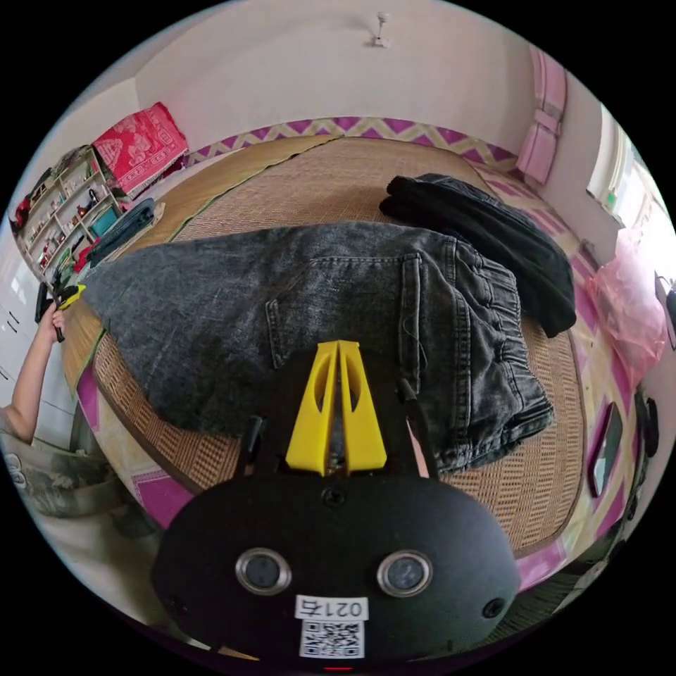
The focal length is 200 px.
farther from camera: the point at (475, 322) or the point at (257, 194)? The point at (257, 194).
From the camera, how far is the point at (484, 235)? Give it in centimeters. Roughly 24.5 centimetres.
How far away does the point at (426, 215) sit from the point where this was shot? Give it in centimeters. Roughly 29.1 centimetres.
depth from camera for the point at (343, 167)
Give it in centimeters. Roughly 53.5 centimetres.
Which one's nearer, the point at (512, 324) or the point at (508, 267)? The point at (512, 324).
